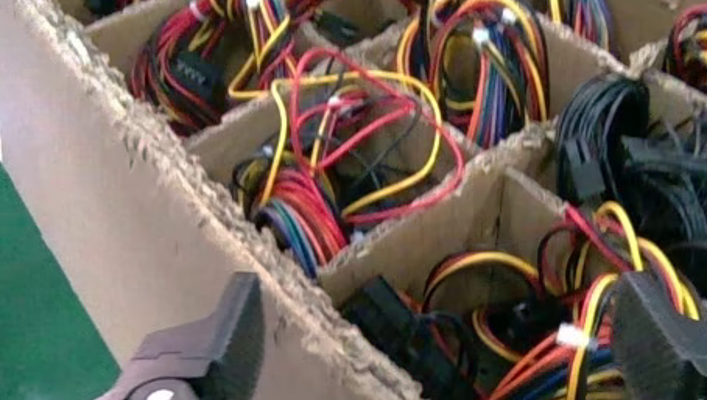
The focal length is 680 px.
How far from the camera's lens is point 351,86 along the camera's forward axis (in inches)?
10.44

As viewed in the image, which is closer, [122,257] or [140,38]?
[122,257]

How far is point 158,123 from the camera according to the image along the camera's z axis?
26.2 centimetres

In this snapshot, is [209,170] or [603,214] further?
[209,170]

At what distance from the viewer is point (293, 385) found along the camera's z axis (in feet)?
0.640

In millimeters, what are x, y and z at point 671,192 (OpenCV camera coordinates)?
(98, -2, 204)

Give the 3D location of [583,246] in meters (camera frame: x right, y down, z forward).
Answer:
(0.070, 0.014, 0.204)

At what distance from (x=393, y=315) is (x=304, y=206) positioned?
0.158ft

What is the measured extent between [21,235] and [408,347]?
139.6 centimetres

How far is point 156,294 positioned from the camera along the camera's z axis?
263mm

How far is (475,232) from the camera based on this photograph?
241 millimetres

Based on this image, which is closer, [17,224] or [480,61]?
[480,61]

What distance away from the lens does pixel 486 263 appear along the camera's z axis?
228 mm

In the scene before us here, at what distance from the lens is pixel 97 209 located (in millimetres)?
295

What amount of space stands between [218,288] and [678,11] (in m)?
0.260

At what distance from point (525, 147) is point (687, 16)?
0.284 feet

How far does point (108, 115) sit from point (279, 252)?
0.315 ft

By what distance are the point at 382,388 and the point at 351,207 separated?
8.3cm

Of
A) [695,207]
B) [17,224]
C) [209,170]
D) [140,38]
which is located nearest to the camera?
[695,207]

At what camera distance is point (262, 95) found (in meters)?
0.279

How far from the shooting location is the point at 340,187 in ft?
0.804

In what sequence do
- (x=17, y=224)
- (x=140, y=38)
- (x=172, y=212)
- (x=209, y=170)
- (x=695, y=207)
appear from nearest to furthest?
(x=695, y=207) → (x=172, y=212) → (x=209, y=170) → (x=140, y=38) → (x=17, y=224)

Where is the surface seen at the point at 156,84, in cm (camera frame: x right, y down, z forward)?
(-9.2, -5.4, 33.3)
